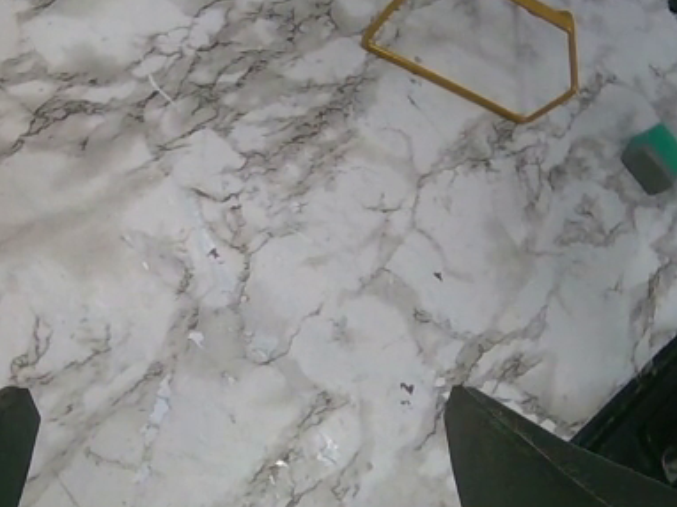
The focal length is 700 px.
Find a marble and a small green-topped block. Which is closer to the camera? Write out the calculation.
Marble: at (197, 222), depth ~ 36.5 cm
Small green-topped block: at (653, 155), depth ~ 55.6 cm
Comparison: 36.5 < 55.6
Closer: marble
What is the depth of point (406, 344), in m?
0.412
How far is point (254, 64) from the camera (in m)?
0.409
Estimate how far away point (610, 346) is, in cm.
50.3
